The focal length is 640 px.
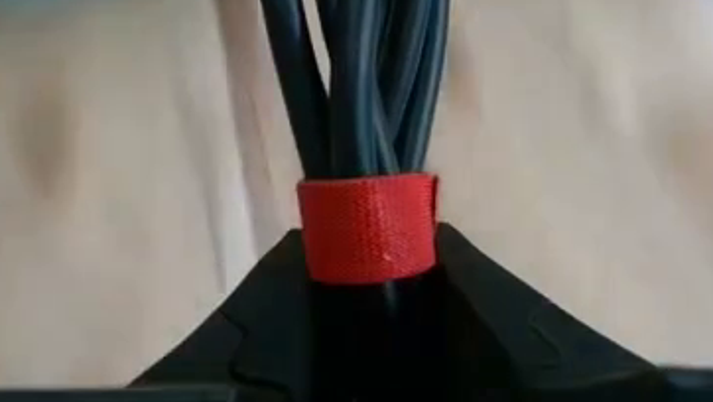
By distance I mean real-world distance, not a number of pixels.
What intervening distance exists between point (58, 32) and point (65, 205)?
0.075 metres

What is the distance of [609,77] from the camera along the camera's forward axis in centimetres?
22.0

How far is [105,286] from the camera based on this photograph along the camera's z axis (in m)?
0.179

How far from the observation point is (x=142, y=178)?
196mm

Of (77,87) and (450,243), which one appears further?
(77,87)

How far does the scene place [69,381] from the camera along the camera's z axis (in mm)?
167

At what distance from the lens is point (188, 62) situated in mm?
218

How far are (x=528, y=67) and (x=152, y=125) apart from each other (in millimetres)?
130

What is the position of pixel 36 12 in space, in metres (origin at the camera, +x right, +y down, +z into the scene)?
(-0.123, -0.072, 0.228)

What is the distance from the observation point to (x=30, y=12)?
228 mm

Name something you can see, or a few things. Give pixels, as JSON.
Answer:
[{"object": "red tie", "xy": [363, 227]}]

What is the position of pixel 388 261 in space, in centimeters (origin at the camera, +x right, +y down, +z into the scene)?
(0.4, 0.7, 7.9)

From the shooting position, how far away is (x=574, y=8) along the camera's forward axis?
0.773ft

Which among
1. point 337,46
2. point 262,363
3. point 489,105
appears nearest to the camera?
point 262,363

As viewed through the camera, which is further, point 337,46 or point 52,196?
point 52,196

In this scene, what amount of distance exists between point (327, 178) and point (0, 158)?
15.9 cm

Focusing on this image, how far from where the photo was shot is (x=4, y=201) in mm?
190
